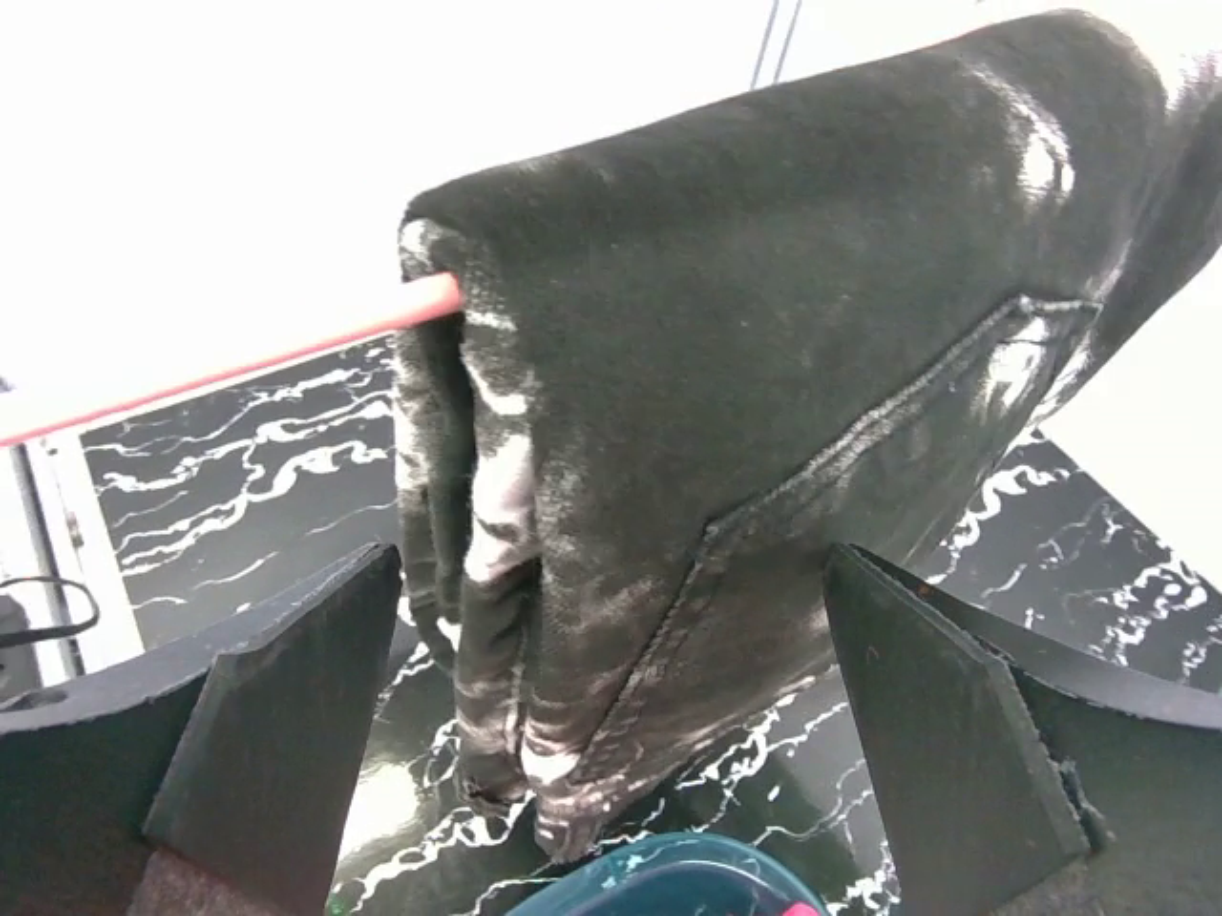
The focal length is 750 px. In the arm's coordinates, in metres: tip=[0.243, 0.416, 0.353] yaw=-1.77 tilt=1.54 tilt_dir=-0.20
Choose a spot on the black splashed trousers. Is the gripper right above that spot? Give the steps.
Black splashed trousers: at (766, 323)
Where the gripper would land: (609, 563)
Gap right in the image ≈ 0.015 m
Gap up in the image ≈ 0.002 m
Image right, in the arm's axes = (cos(yaw), sin(yaw)) = (cos(-1.77), sin(-1.77)) = (-0.198, -0.980)
Image up, in the arm's axes = (-sin(yaw), cos(yaw)) = (0.980, -0.198)
Move = gap right × image right + gap up × image up = 0.015 × (-0.198, -0.980) + 0.002 × (0.980, -0.198) = (-0.001, -0.015) m
Goal = tip + move = (0.243, 0.416) + (-0.001, -0.015) = (0.242, 0.401) m
Distance to move = √((-0.001)² + (-0.015)²) = 0.015 m
Lined up (within 0.02 m)? 0.015 < 0.02, so yes
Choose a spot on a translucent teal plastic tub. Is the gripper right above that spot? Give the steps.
Translucent teal plastic tub: at (673, 873)
Where the gripper would land: (609, 563)
Gap right in the image ≈ 0.058 m
Gap up in the image ≈ -0.010 m
Image right, in the arm's axes = (cos(yaw), sin(yaw)) = (cos(-1.77), sin(-1.77)) = (-0.198, -0.980)
Image up, in the arm's axes = (-sin(yaw), cos(yaw)) = (0.980, -0.198)
Move = gap right × image right + gap up × image up = 0.058 × (-0.198, -0.980) + (-0.010) × (0.980, -0.198) = (-0.021, -0.055) m
Goal = tip + move = (0.243, 0.416) + (-0.021, -0.055) = (0.222, 0.361) m
Distance to move = √((-0.021)² + (-0.055)²) = 0.059 m
Lined up (within 0.02 m)? 0.059 ≥ 0.02, so no
